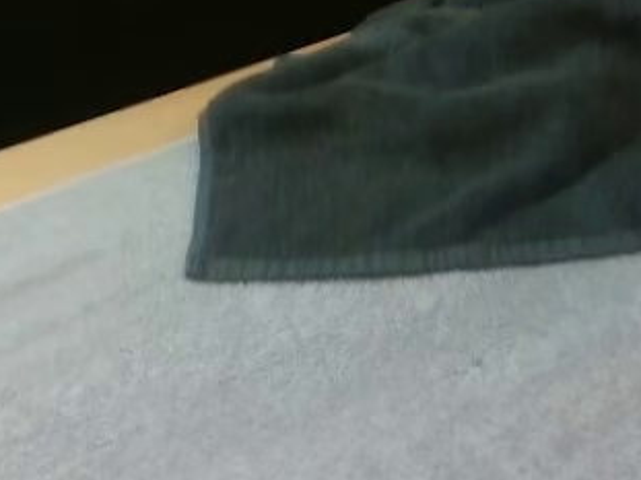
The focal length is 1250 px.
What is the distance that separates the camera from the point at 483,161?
66.4 cm

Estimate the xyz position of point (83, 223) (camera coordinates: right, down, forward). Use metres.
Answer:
(-0.120, -0.008, 0.647)

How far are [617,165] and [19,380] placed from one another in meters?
0.323

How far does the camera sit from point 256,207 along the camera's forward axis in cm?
64.9

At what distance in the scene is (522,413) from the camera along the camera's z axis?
21.02 inches

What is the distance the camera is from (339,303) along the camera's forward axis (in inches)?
23.36

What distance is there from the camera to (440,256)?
2.020 ft

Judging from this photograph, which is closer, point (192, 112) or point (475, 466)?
point (475, 466)

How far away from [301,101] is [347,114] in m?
0.026

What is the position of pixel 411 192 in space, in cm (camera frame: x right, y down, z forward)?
(4.7, -2.5, 65.1)

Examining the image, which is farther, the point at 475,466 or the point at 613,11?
the point at 613,11

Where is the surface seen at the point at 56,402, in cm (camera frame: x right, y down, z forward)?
(-11.3, 7.0, 55.3)

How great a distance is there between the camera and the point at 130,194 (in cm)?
66.3

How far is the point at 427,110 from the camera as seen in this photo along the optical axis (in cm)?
68.2

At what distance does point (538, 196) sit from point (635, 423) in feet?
0.520

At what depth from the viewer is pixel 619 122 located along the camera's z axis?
0.685m

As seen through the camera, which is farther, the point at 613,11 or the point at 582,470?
the point at 613,11

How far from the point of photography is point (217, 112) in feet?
2.212

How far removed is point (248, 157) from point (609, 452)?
25.8 cm

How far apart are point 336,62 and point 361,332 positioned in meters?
0.203

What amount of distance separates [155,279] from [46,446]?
10.9 centimetres
